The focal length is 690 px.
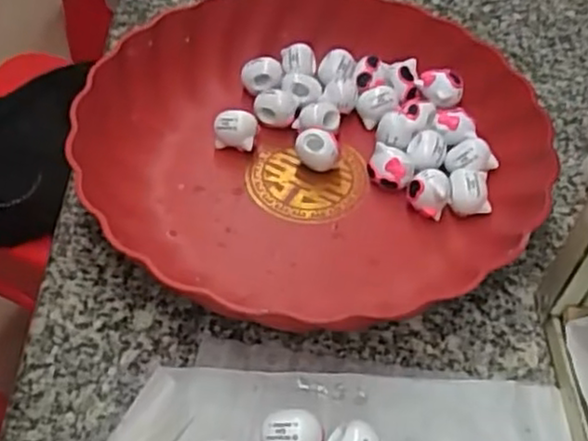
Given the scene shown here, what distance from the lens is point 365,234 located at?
37.0cm

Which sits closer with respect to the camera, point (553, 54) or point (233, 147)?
point (233, 147)

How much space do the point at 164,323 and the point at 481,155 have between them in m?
0.194

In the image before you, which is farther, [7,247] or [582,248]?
[7,247]

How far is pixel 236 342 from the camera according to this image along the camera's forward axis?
326mm

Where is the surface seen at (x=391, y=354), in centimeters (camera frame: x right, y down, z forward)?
(4.6, 6.3, 32.6)

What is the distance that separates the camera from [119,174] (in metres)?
0.382

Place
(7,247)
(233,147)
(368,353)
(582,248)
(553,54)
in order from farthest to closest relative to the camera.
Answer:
(7,247)
(553,54)
(233,147)
(368,353)
(582,248)

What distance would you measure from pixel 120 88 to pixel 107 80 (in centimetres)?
1.0

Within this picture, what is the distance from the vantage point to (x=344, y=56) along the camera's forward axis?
437 mm

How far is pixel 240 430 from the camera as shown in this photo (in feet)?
0.981

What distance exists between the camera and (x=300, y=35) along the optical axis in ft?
1.484

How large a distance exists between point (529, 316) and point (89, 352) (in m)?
0.212

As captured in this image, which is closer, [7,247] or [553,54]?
[553,54]

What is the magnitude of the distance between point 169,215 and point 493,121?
0.190 m

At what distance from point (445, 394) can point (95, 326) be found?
0.165m

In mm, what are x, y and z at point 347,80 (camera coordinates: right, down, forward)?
(33, -86, 425)

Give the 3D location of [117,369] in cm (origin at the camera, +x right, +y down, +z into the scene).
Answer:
(-8.0, 6.8, 31.6)

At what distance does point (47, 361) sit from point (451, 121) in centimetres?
25.0

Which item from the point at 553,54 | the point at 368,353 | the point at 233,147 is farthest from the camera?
the point at 553,54

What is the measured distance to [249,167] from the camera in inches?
15.78

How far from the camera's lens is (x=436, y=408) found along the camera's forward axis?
0.298 metres

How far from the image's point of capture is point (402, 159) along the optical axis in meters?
0.384
